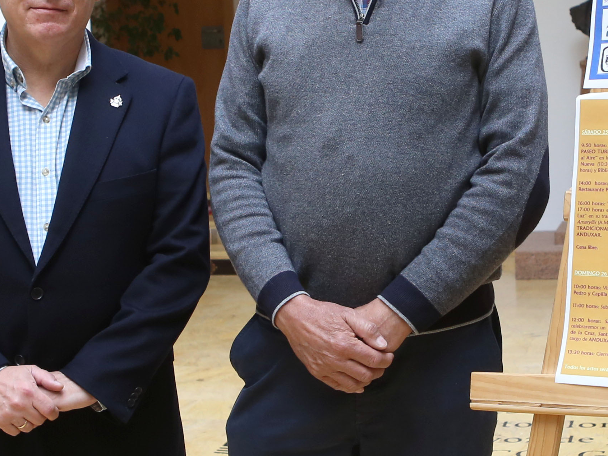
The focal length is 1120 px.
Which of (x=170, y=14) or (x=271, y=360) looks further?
(x=170, y=14)

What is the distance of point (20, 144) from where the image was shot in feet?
6.35

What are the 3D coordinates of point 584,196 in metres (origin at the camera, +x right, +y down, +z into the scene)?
(0.45, -0.05, 1.76)

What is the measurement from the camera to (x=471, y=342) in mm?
1896

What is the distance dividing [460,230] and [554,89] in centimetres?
557

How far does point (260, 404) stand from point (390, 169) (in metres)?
0.46

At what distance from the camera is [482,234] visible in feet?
5.77

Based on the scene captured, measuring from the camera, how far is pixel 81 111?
1.94 meters

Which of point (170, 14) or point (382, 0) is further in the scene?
point (170, 14)

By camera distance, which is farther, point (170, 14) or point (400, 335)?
point (170, 14)

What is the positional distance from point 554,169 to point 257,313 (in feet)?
17.7

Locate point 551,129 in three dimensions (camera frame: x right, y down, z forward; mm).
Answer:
(1668, -659, 7441)

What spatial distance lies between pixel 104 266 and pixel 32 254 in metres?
0.11

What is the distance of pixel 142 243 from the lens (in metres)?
1.95

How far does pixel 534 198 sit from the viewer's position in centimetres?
185

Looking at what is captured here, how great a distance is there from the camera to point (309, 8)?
1.89 m

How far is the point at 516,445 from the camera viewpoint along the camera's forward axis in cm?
395

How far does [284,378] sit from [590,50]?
0.74m

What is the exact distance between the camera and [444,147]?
1.80m

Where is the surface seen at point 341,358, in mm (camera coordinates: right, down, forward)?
(60, 201, 1757)

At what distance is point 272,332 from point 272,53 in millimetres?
468
